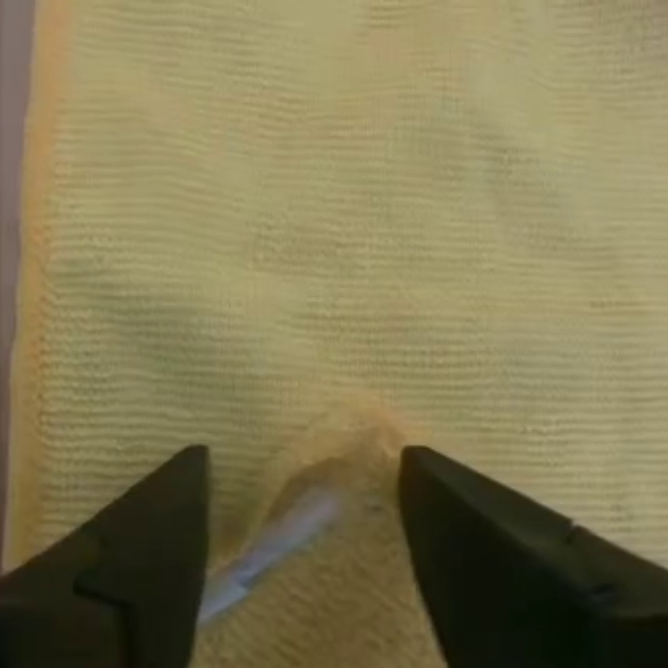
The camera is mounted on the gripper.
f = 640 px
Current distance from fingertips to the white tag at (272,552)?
15 millimetres
